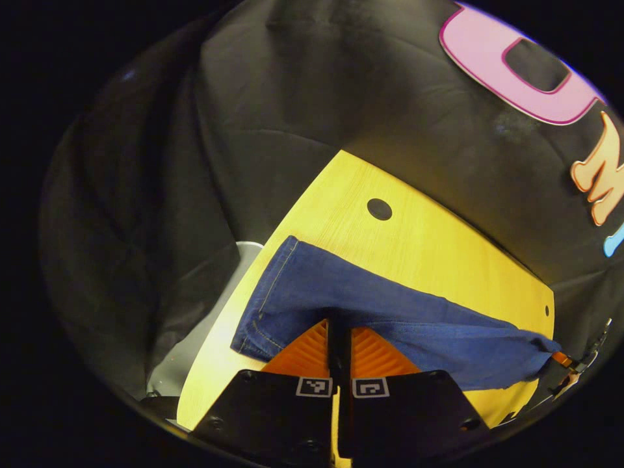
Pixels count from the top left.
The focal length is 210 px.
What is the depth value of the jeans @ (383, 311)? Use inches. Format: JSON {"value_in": 9.8}
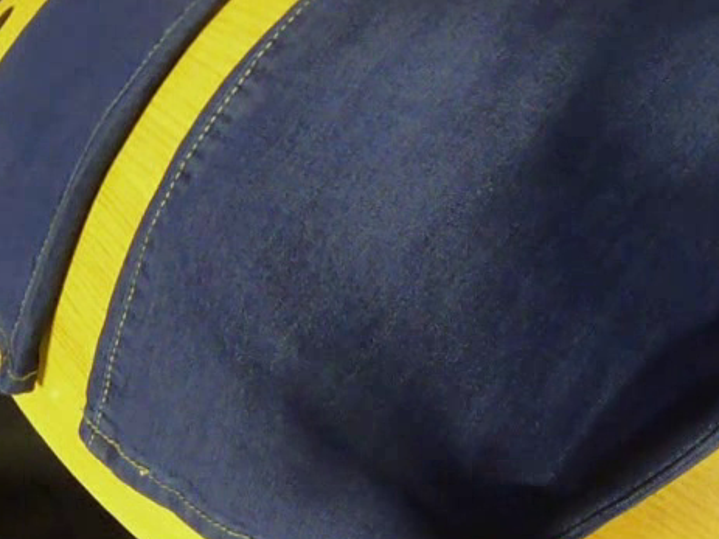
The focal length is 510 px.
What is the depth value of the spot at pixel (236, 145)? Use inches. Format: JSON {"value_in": 5.6}
